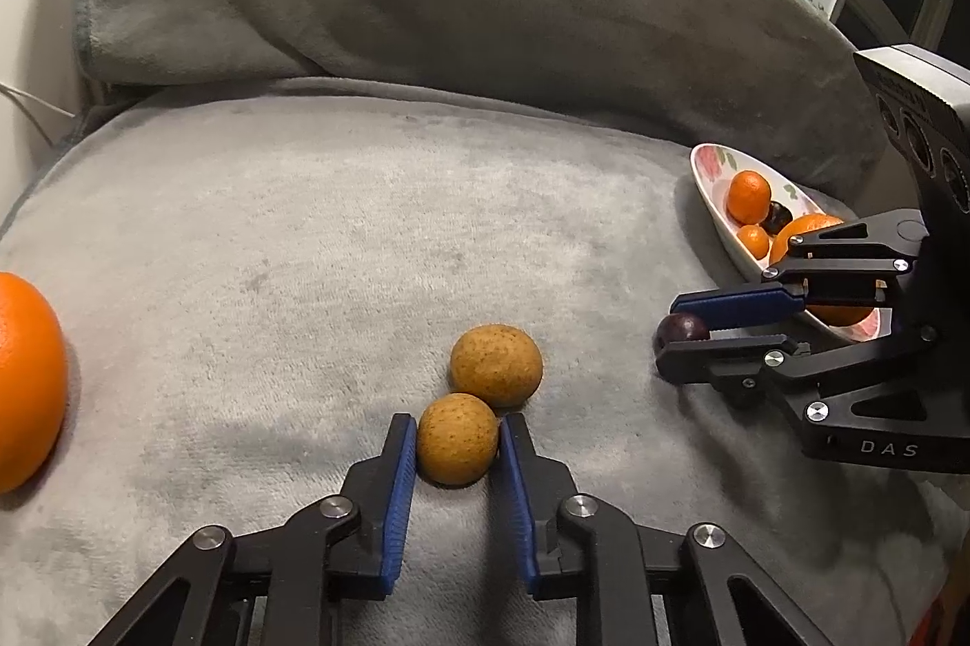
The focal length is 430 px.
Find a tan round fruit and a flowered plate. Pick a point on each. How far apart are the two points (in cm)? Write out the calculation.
Tan round fruit: pixel (457, 430), depth: about 11.2 cm
Flowered plate: pixel (713, 162), depth: about 24.5 cm
Difference across the image: about 22.8 cm
Depth difference = 24.5 - 11.2 = 13.3 cm
Distance = sqrt(difference across the image^2 + depth difference^2) = sqrt(22.8^2 + 13.3^2) = 26.4 cm
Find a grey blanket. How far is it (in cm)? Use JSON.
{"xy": [261, 271], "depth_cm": 15.2}
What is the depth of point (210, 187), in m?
0.175
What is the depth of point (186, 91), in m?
0.218
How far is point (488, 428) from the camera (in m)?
0.116
